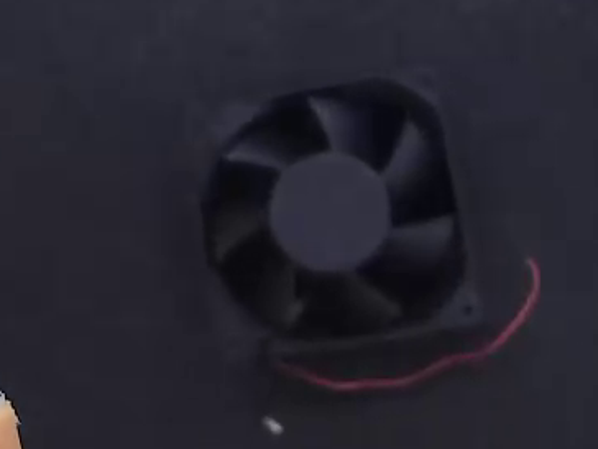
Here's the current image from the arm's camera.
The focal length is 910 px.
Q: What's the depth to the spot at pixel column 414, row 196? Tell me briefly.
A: I'd estimate 31.6 cm.
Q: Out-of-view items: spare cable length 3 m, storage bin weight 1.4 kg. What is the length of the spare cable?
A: The spare cable is 3 m long.
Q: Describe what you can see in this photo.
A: A square cooling fan with a round hub and dark blades lies on a dark surface, with a thin wire curving out from beneath it. A small pale bit sits below the fan. Part of something light orange shows at the lower left edge.
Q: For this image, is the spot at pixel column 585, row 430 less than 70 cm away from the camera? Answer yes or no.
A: yes
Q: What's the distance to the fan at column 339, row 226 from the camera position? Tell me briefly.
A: Approximately 31.5 cm.
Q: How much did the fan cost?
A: Can't tell from the photo.
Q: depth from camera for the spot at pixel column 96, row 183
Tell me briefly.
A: About 36.8 cm.
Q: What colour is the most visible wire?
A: The wire is red.
